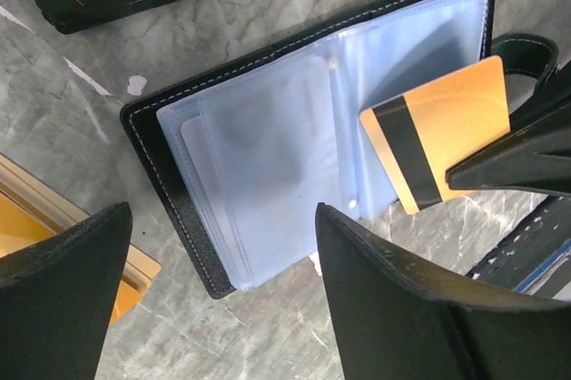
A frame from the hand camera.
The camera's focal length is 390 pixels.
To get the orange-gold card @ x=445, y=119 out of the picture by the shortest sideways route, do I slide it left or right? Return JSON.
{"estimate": "right"}

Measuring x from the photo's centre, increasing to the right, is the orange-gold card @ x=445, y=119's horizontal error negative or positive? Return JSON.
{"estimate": "positive"}

